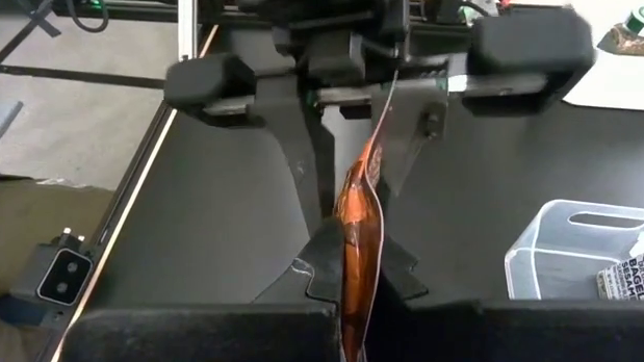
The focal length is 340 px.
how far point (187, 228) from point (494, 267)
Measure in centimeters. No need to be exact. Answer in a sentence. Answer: That's roughly 31 cm.
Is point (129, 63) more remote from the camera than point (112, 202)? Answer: yes
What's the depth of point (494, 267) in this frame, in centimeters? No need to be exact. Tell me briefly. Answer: Estimated at 33 cm.
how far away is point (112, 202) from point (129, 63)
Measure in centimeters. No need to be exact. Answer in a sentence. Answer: I'd say 162 cm.
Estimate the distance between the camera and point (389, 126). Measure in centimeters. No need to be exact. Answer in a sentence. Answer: I'd say 14 cm.
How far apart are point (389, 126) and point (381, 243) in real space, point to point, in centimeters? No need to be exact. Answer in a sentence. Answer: It comes to 7 cm.
